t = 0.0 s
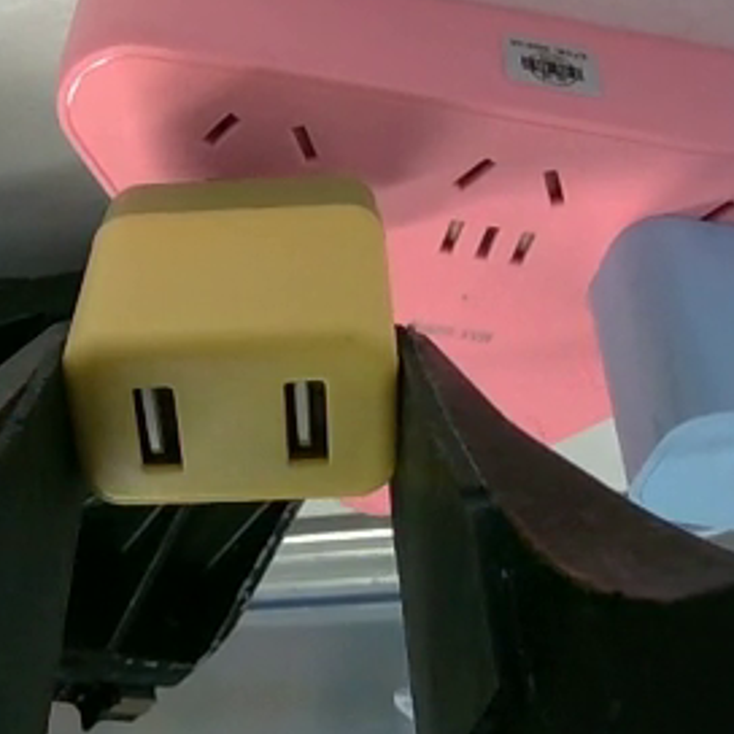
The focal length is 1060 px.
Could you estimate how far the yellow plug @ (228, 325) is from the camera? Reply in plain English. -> It's about 0.125 metres away.
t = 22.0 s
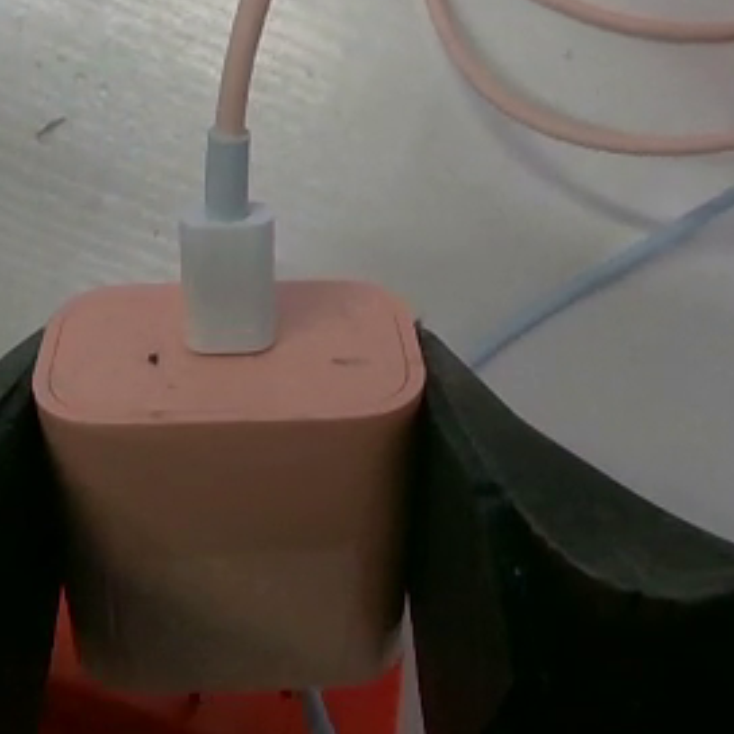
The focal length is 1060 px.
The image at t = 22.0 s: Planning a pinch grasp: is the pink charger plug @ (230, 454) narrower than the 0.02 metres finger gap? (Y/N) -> N
